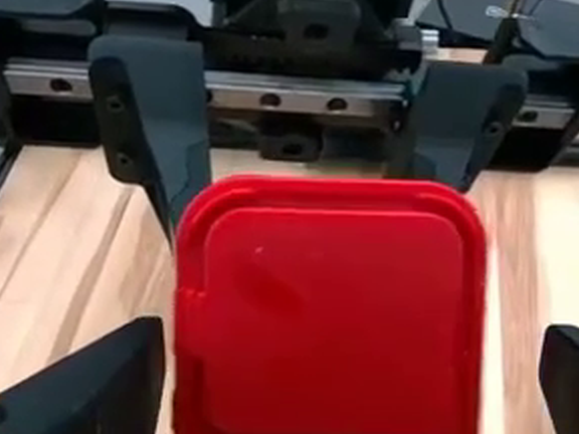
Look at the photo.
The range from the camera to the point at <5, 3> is 17 centimeters.
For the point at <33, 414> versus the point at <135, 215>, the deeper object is the point at <135, 215>.
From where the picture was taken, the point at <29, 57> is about 19 centimeters away.
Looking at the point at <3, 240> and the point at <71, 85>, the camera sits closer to the point at <71, 85>.
